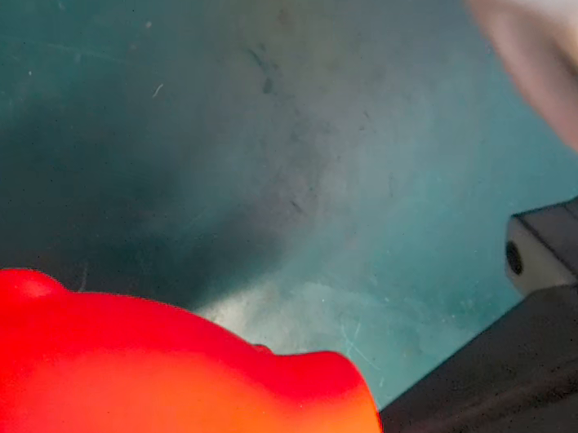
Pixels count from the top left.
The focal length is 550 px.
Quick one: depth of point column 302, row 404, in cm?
Its depth is about 10.5 cm.
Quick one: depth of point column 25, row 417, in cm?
Its depth is about 8.1 cm.
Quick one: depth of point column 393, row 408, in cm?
Its depth is about 15.0 cm.
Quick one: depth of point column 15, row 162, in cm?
Its depth is about 13.9 cm.
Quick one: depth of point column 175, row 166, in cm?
Its depth is about 17.6 cm.
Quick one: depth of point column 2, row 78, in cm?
Its depth is about 13.4 cm.
